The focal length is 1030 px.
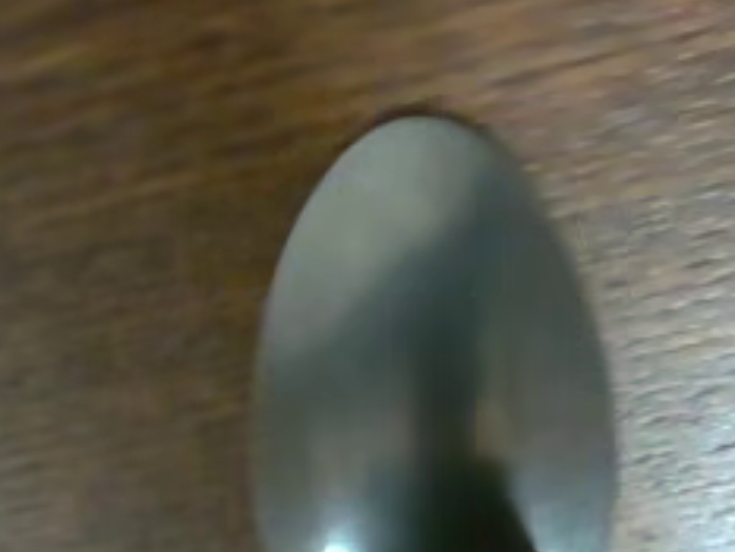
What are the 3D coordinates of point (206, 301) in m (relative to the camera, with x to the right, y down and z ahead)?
(-0.012, 0.002, 0.080)

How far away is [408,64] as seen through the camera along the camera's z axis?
2.92 inches

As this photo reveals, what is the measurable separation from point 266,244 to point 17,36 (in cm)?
2.2

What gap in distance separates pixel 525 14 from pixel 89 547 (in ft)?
0.183

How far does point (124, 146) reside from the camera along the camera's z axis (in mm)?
76

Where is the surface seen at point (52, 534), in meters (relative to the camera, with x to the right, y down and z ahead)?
(-0.026, 0.022, 0.087)

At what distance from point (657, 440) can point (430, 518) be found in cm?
2.0

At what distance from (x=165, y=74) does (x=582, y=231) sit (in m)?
0.032

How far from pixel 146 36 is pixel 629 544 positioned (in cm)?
5.7

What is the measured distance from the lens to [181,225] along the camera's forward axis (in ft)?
0.256

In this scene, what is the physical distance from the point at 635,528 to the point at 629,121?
36 millimetres

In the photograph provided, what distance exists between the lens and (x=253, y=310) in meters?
0.080

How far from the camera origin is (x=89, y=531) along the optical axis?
0.284 ft

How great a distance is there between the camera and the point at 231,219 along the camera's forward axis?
7.8 cm

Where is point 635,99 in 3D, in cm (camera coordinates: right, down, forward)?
(2.0, -1.3, 7.5)

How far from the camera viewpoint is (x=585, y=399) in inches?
3.23

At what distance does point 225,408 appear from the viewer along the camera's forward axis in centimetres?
8.3

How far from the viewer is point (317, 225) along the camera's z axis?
0.255ft
